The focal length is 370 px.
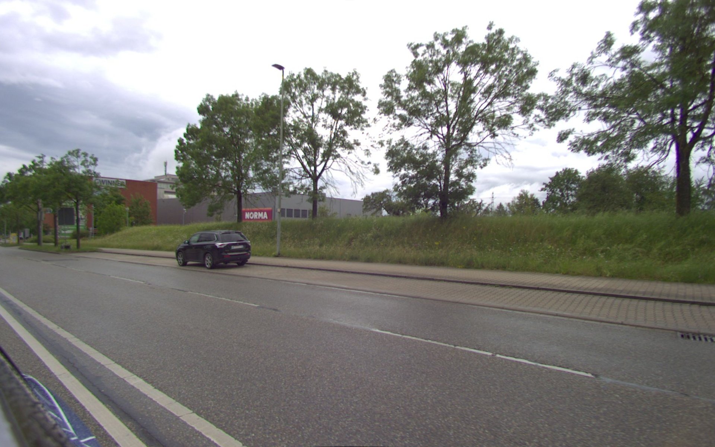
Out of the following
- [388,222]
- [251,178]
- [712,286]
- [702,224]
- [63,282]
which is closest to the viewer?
[712,286]

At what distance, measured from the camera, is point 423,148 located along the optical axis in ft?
60.4

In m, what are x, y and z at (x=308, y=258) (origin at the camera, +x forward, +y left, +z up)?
(19.42, 2.29, -1.86)

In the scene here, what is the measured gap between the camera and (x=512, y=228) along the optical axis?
55.3 ft

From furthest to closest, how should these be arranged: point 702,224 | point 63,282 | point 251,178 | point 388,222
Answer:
point 251,178 > point 388,222 > point 702,224 > point 63,282

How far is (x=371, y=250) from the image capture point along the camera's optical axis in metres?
17.1

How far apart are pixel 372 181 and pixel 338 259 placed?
39.7 feet

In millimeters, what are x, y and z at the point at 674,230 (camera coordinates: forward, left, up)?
(13064, -11352, -274)

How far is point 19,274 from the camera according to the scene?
14.3 metres

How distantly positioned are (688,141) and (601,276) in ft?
24.8

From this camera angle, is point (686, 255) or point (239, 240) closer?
point (686, 255)

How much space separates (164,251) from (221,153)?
962 centimetres

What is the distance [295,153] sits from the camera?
2647cm

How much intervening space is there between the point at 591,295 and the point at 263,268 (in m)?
12.1

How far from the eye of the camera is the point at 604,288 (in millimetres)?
9144

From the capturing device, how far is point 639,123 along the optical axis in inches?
485

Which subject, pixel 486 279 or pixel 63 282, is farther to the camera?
pixel 63 282

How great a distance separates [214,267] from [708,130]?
19778 millimetres

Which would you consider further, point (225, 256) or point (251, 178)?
point (251, 178)

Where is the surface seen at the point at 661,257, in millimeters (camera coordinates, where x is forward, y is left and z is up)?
(12058, -10032, -1100)

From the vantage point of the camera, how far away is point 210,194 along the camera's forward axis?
3199 centimetres

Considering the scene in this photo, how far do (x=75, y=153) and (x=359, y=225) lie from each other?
1148 inches

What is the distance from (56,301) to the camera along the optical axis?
816cm
